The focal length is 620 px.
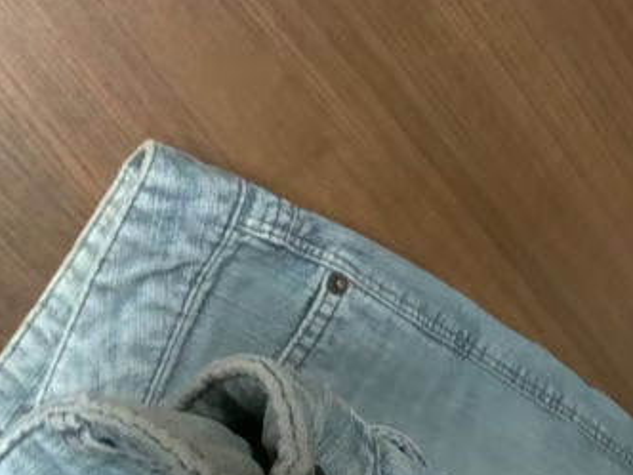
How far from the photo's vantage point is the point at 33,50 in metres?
0.226

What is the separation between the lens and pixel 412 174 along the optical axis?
29.5cm

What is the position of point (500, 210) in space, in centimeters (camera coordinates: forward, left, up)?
(31.6, -9.1, 1.3)

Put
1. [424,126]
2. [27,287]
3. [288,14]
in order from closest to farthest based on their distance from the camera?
[27,287], [288,14], [424,126]

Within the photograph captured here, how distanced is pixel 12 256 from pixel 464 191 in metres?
0.205

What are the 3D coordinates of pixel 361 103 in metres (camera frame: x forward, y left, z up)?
(0.285, -0.019, 0.060)

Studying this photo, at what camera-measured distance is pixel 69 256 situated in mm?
226

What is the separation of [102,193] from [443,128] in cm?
16.2

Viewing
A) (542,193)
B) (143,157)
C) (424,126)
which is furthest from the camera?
(542,193)

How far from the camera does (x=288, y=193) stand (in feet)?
0.876

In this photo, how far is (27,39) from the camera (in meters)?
0.226

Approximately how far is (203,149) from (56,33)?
0.069 m

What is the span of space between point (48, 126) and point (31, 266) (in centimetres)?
5.2

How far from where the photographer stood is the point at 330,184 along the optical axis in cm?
27.6

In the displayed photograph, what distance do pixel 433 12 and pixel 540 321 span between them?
6.40 inches

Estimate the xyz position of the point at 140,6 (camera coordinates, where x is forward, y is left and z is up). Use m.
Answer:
(0.245, 0.070, 0.091)

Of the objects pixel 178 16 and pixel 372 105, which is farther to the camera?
pixel 372 105

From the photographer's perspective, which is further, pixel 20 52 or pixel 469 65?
pixel 469 65

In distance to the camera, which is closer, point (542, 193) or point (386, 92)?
point (386, 92)

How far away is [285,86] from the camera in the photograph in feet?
0.885

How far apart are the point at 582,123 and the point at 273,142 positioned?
179mm

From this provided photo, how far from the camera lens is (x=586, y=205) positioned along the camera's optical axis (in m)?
0.342

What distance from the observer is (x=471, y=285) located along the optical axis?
1.005ft
